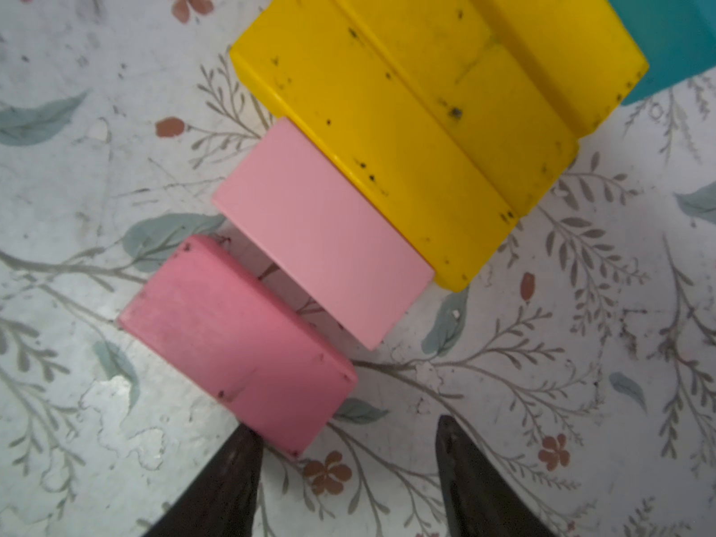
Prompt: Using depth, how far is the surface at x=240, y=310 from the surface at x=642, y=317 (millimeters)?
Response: About 152 mm

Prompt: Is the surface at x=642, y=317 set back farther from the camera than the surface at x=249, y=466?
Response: Yes

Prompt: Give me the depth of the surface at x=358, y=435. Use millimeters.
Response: About 105 mm

